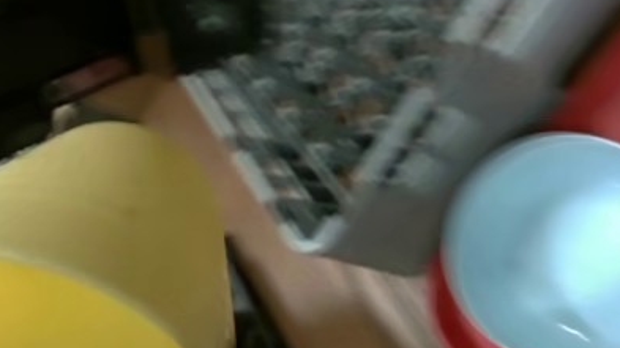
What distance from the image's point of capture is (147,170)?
0.104m

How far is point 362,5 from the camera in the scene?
0.475 meters

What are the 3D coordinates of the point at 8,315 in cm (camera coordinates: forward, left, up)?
(10.4, 6.6, -3.2)

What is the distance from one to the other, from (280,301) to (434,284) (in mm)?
188

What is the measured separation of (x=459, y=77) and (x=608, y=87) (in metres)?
0.089

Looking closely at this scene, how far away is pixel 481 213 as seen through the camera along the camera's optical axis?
1.073ft

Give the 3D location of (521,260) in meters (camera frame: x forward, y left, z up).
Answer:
(0.337, -0.127, -0.053)

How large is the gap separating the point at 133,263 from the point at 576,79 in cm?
32.4

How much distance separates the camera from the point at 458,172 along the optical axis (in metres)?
0.344

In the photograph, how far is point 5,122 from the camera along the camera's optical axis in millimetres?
176

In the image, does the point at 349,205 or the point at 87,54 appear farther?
the point at 349,205

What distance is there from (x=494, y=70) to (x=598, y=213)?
3.90 inches

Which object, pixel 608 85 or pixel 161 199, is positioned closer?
pixel 161 199

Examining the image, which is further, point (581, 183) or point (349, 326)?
point (349, 326)

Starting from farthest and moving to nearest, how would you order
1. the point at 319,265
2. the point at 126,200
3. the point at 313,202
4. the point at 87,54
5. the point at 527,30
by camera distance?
the point at 319,265
the point at 313,202
the point at 527,30
the point at 87,54
the point at 126,200

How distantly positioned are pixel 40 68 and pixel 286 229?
219 mm

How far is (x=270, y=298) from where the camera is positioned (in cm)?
52.2

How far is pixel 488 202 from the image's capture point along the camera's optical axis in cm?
32.5

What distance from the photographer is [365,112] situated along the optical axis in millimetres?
455

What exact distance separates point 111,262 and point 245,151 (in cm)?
37.6

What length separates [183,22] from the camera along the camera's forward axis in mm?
178

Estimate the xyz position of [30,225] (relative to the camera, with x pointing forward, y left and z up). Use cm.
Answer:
(6.3, 3.7, -0.7)

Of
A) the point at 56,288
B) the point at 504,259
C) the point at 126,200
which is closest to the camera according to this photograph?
the point at 126,200
